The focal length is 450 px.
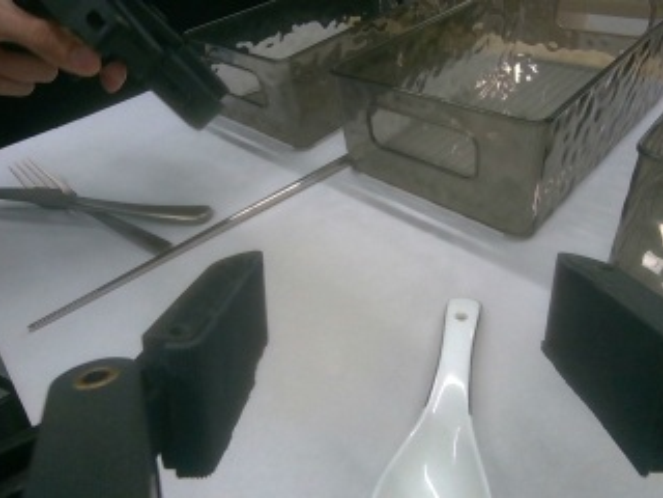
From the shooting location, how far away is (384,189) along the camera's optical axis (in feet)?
1.052

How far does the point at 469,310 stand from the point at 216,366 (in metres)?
0.171

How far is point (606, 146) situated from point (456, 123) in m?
0.116

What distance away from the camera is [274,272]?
27.7 cm

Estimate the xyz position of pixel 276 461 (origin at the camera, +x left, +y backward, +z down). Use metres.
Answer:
(0.023, -0.190, 0.089)

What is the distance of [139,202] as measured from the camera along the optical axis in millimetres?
363

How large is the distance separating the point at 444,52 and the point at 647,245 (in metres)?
0.239

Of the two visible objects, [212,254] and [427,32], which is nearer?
[212,254]

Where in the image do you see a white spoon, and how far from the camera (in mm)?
(446, 436), 180 mm

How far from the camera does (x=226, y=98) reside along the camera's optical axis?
42.4cm

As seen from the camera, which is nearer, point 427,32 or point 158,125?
point 427,32

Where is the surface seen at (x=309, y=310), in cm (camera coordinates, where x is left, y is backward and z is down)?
(1.1, -25.0, 3.4)

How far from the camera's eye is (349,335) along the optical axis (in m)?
0.232

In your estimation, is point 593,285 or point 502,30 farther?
point 502,30

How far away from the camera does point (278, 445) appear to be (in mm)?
196

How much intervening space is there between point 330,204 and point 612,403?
255mm

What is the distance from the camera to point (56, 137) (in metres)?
0.479

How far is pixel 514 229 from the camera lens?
26.0 centimetres
